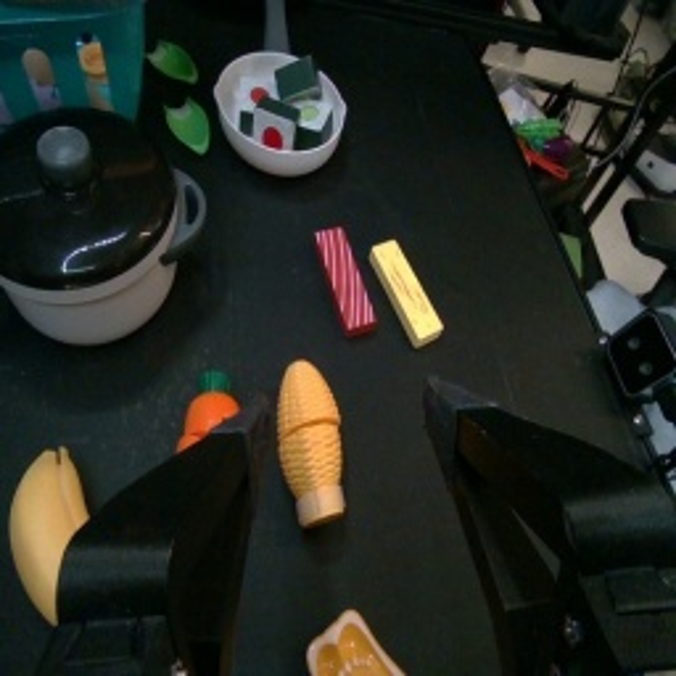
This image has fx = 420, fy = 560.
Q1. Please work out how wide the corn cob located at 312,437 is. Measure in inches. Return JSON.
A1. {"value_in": 1.5}

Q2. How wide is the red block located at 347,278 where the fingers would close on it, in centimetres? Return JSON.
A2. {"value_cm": 2.7}

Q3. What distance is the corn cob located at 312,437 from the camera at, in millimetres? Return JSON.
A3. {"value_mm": 236}

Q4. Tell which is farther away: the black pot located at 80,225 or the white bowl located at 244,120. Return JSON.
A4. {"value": "white bowl"}

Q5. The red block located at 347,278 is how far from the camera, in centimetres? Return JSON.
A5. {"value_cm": 32.3}

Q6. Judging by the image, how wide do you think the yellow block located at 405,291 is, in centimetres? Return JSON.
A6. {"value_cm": 2.9}

